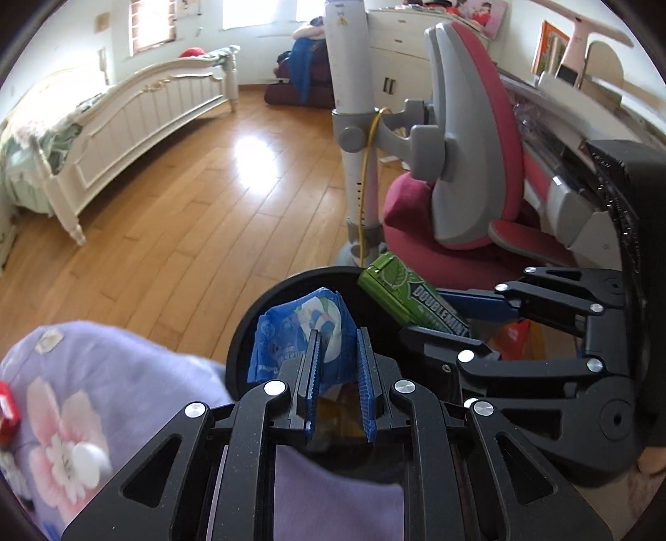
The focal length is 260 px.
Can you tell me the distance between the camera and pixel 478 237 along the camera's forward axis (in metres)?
0.356

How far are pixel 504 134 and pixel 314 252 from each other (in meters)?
0.786

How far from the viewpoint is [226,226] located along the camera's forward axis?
1.006 m

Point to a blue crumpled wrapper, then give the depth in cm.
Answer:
(287, 329), 13.4 cm

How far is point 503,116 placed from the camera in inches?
8.28

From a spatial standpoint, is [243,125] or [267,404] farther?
[243,125]

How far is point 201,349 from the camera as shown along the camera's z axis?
0.686m

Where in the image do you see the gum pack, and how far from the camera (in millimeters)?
[400,291], 144 millimeters

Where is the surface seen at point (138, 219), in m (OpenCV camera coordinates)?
(-0.985, -0.296, 0.995)

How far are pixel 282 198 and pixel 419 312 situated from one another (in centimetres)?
111.2

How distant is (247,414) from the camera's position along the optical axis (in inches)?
2.55

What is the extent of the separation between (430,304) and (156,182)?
1640 millimetres

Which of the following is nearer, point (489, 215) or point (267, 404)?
point (267, 404)

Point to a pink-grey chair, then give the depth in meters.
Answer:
(466,167), 0.313 meters

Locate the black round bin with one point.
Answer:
[258, 308]

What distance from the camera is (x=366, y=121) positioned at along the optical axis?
0.408 m

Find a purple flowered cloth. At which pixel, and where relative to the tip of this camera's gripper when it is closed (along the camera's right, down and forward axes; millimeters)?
[125,375], offset (-150, 35, -1)

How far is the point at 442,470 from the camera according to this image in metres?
0.044

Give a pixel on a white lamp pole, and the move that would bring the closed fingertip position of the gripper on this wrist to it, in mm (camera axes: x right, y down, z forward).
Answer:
(354, 125), offset (37, -311, 276)

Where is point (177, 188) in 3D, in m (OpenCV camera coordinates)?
(-0.861, -0.490, 1.156)

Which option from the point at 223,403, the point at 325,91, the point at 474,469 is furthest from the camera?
the point at 325,91

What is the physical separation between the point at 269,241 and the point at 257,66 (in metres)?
2.829

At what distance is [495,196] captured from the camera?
289 millimetres
